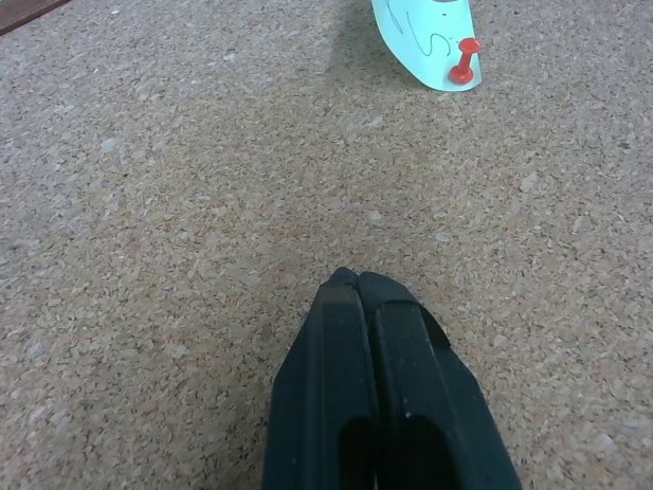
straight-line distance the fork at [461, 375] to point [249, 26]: No fork in this image.
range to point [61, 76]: 0.150 meters.
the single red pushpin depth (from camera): 0.138 meters.
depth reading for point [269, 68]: 0.150 meters.
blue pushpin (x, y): Not in the image.
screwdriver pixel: No screwdriver visible.
